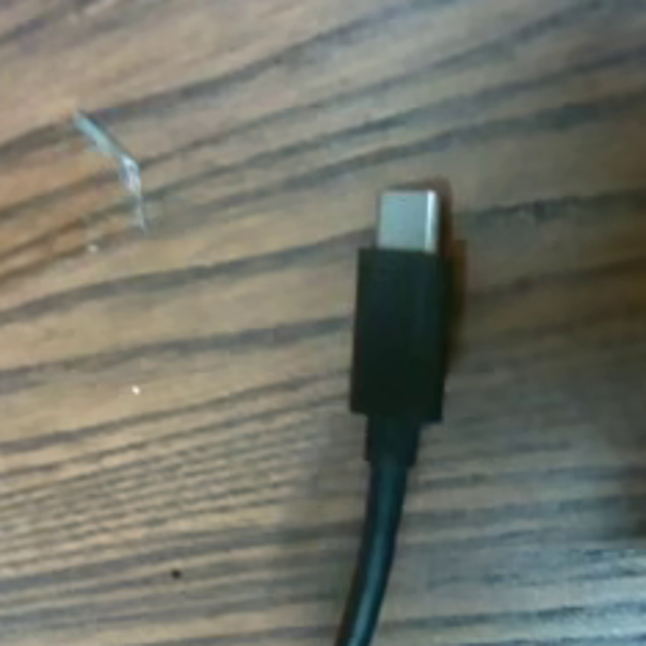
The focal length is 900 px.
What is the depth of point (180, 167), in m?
0.115
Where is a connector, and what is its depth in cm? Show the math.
Pixel: (401, 266)
Edge pixels: (394, 458), (410, 191)
Apparent size = √((410 - 394)² + (458 - 191)²) = 267 px
True size ≈ 3.2 cm
Depth = focal length × true size / apparent size = 900 × 3.2 / 267 = 10.8 cm
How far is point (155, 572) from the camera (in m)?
0.140
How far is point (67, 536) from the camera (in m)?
0.143
